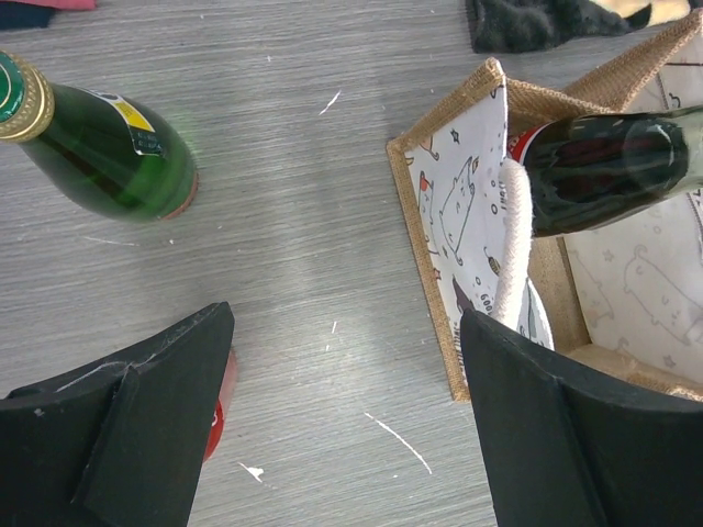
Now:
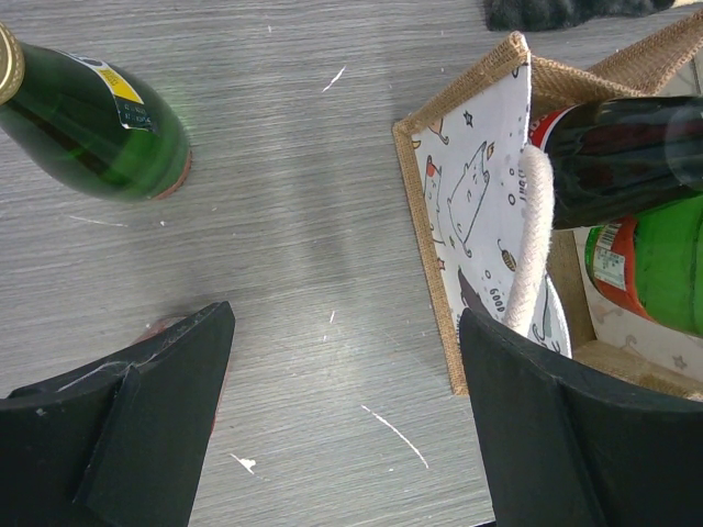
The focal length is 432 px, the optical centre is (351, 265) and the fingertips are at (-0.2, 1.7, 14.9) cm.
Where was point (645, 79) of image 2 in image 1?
[613, 97]
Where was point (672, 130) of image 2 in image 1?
[629, 144]
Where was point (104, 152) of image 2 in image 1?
[119, 176]
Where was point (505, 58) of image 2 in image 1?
[483, 81]
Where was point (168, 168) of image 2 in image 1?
[177, 190]
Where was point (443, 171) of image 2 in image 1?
[434, 185]
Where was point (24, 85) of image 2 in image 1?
[54, 120]
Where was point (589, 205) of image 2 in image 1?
[566, 213]
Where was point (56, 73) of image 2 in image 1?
[80, 109]
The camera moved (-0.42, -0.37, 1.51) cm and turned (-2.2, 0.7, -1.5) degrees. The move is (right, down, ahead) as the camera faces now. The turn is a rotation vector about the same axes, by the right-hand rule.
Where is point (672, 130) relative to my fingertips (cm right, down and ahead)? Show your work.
Same point in image 1: (629, 144)
Lens distortion: small
Corrected for the turn = (629, 144) rotated by (2.2, -0.7, 1.5) degrees = (628, 134)
Shift in x = 628 - 672 = -44 px
Pixels from centre = 628 - 351 = 277 px
Depth = (focal length * move right - pixels from centre * move ahead) / shift = (432 * (-0.42) - 277 * 1.51) / (-44) = (-181.44 - 418.27) / (-44) = -599.71 / (-44) = 13.6 cm
Right of the camera ≈ 10.3 cm
Down from the camera ≈ -4.3 cm
Offset = (right, down, depth) - fingertips = (10.3, -4.3, 13.6) - (-0.2, 1.7, 14.9) = (10.5, -6.0, -1.3) cm
Between the fingers? no
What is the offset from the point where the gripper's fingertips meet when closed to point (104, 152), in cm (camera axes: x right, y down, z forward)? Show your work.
Same point in image 1: (119, 176)
Lens distortion: small
Corrected for the turn = (119, 176) rotated by (2.2, -0.7, 1.5) degrees = (113, 152)
Shift in x = 113 - 104 = 9 px, too small to triangulate
Depth by eye ≈ 18.0 cm
Right of the camera = (x - centre x) * depth / focal length = (104 - 351) * 18.0 / 432 = -10.3 cm
Down from the camera = (y - centre y) * depth / focal length = (152 - 265) * 18.0 / 432 = -4.7 cm
Offset = (right, down, depth) - fingertips = (-10.3, -4.7, 18.0) - (-0.2, 1.7, 14.9) = (-10.1, -6.4, 3.1) cm
Between the fingers? no
